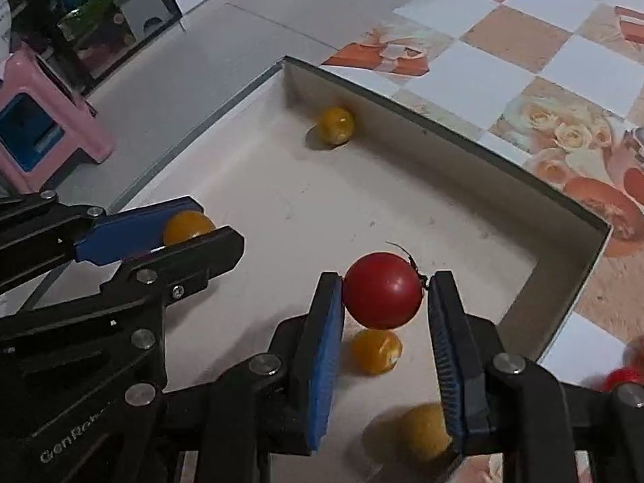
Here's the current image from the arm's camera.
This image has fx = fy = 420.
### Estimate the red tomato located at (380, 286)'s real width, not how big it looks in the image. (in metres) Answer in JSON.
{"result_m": 0.022}

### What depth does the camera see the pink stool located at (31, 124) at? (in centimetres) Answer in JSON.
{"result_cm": 100.7}

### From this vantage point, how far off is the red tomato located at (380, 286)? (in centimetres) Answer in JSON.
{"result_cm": 11.1}

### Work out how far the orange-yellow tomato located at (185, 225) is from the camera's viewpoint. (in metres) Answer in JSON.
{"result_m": 0.149}

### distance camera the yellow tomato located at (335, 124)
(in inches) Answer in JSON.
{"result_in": 8.9}

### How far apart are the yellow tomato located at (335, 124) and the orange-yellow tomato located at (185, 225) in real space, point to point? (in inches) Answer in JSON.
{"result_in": 4.1}

